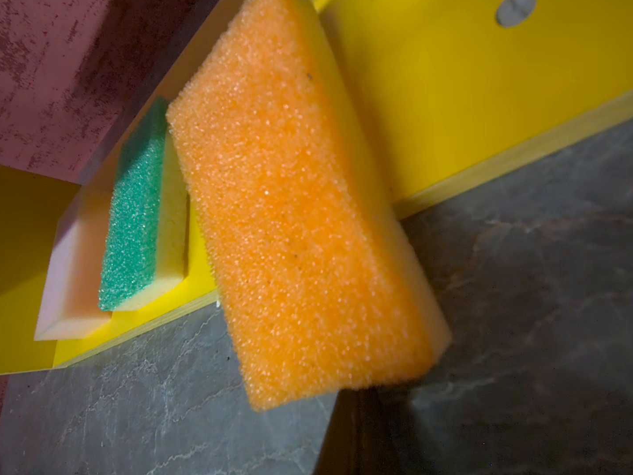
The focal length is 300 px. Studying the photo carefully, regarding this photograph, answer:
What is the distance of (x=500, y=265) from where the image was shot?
3.01 inches

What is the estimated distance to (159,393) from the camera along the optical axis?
20.0 centimetres

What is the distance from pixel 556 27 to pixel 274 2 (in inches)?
3.36

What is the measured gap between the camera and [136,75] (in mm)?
410

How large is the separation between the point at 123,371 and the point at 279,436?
0.178 metres

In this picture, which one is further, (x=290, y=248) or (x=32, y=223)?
(x=32, y=223)

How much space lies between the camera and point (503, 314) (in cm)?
7.4

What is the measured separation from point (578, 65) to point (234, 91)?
0.106 metres

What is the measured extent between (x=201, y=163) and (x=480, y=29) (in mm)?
108

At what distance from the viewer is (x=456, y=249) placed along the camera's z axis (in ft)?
0.281

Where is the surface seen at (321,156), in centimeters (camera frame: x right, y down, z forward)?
(0.2, -2.2, 8.6)

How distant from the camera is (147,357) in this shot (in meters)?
0.222

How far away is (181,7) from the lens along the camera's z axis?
33.2 centimetres

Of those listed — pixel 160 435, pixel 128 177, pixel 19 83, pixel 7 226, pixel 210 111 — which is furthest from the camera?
pixel 19 83

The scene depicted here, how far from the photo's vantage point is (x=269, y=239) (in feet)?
0.326

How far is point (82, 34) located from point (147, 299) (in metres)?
0.338

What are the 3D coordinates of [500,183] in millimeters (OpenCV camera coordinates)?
(53, -15, 79)

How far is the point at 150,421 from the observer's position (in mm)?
202

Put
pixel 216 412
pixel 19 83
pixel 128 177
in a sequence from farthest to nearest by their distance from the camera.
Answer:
1. pixel 19 83
2. pixel 128 177
3. pixel 216 412

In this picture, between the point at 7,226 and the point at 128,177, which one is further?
the point at 7,226

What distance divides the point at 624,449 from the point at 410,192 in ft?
0.233

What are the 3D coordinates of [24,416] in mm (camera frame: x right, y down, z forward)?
(-375, 217, 446)

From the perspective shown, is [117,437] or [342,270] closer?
[342,270]
